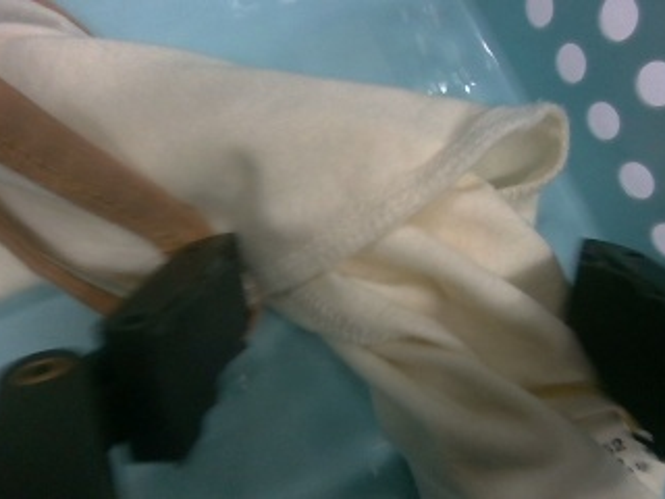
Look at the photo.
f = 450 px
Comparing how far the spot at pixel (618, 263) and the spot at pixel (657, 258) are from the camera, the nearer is the spot at pixel (618, 263).
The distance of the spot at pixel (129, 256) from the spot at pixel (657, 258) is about 0.12 m.
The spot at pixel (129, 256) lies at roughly 0.09 m from the camera.
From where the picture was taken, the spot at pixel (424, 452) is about 0.08 m away.
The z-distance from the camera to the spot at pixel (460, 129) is 0.08 m.
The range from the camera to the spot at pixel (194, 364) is 0.07 m.
